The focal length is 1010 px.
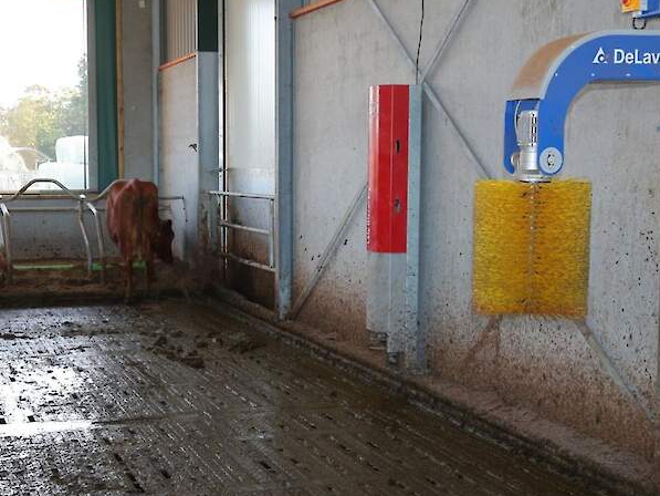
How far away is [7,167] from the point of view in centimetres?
1381

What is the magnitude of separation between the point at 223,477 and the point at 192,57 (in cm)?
843

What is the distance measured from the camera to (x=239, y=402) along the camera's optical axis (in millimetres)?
5827

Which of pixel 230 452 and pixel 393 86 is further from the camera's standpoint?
pixel 393 86

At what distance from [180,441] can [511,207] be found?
2.22 m

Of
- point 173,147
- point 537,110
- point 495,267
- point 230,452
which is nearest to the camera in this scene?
point 537,110

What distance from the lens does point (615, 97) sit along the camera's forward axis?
475 cm

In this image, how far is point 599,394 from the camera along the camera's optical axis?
4.83 metres

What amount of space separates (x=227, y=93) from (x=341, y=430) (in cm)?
610

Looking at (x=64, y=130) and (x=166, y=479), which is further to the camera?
(x=64, y=130)

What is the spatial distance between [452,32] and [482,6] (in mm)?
324

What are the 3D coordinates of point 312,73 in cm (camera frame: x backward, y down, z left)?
(-818, -141, 15)

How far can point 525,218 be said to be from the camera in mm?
3659

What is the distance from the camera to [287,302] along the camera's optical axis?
8.55m

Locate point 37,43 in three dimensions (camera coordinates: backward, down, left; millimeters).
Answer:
(-13892, -2855, 4093)

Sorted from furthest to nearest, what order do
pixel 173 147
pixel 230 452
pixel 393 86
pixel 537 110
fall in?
pixel 173 147 > pixel 393 86 > pixel 230 452 > pixel 537 110

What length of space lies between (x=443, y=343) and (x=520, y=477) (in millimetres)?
1789

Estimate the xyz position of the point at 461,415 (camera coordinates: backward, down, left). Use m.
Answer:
(-5.41, 0.89, -0.70)

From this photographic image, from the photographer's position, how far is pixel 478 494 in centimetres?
427

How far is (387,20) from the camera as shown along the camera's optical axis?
22.4 ft

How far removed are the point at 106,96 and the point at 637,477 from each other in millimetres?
11185

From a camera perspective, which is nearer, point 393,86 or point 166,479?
point 166,479

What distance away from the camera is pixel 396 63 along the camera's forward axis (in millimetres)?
6801
